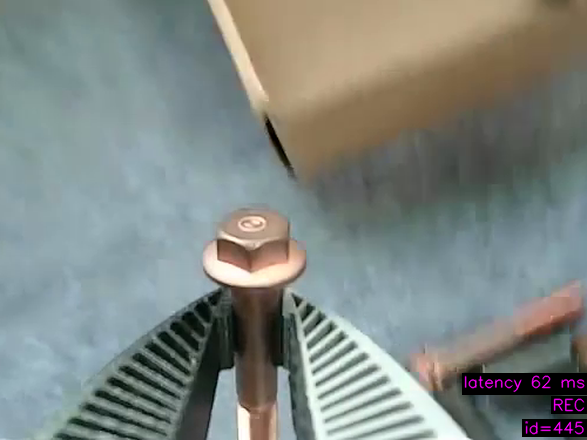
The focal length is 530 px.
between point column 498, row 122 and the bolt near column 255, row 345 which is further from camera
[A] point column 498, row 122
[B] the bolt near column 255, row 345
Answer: A
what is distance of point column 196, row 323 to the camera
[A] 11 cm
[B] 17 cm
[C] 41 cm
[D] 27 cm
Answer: A
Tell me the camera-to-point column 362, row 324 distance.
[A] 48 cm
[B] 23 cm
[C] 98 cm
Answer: B
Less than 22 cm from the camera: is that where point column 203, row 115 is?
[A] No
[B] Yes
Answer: A
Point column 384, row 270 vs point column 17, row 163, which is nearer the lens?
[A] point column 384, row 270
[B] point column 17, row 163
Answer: A
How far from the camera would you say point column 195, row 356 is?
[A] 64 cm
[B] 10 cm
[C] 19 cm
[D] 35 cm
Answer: B
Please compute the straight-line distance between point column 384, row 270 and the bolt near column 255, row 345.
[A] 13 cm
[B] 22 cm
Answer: A
